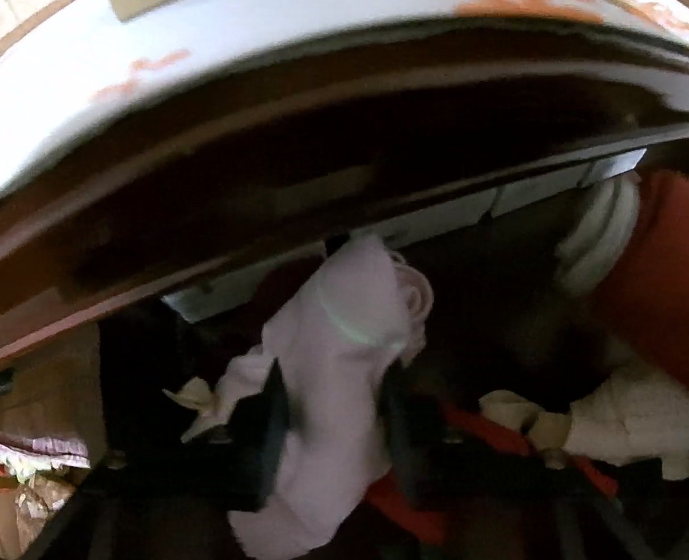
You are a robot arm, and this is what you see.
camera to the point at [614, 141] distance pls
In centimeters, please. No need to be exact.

10 centimetres

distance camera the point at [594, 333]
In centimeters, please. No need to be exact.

17 centimetres

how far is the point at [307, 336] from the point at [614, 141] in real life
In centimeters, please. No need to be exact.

14 centimetres

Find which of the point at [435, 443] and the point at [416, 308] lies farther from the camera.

the point at [416, 308]

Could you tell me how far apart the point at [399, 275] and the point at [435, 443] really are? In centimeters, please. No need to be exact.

6 centimetres

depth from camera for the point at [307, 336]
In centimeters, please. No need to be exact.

10 centimetres

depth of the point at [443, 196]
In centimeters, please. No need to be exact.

10 centimetres

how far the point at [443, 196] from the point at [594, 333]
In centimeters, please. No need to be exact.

15 centimetres

